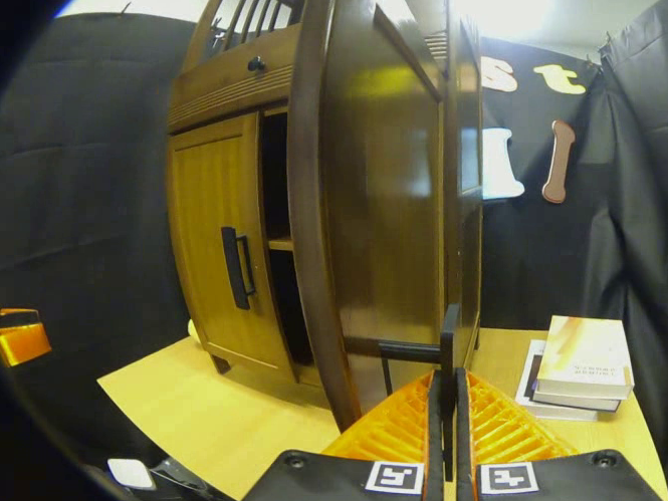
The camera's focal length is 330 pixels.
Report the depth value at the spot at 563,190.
32.2 inches

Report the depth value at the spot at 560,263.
33.7 inches

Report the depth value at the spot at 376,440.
3.4 inches

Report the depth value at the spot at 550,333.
19.8 inches

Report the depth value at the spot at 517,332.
27.2 inches

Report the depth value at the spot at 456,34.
10.7 inches

